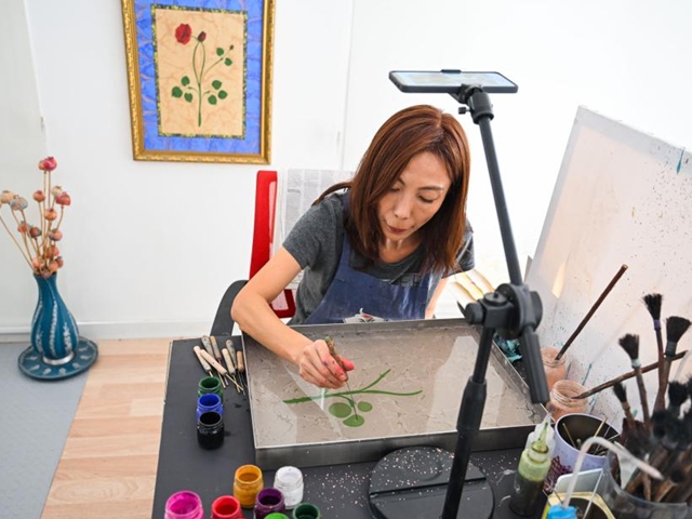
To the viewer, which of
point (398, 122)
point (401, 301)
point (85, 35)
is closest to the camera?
point (398, 122)

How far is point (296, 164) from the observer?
2.49m

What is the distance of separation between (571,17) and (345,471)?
2.08 metres

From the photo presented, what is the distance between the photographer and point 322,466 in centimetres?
103

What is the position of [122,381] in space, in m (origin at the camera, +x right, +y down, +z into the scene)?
(-0.89, 0.49, 2.49)

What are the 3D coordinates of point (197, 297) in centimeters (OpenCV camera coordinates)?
(-65, 17, 271)

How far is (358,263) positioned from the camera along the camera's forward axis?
157cm

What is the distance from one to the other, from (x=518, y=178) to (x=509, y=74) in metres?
0.46

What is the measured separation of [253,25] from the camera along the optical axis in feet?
7.27

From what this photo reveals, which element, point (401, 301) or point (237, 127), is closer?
point (401, 301)

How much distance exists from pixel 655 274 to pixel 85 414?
204cm

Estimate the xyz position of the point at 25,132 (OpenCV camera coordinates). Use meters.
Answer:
(-1.17, -0.46, 2.28)

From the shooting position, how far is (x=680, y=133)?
2608mm

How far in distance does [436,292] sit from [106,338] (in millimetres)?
1656

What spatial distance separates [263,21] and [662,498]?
1.98 metres

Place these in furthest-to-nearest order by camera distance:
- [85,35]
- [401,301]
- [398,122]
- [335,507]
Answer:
[85,35], [401,301], [398,122], [335,507]

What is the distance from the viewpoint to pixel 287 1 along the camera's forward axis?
2201 mm

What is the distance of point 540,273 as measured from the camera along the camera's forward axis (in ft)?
4.66

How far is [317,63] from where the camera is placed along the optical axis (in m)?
2.31

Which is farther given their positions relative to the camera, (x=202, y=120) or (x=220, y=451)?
(x=202, y=120)

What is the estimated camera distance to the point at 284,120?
2398 millimetres

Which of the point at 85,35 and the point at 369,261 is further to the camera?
the point at 85,35

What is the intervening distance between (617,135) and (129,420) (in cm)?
194
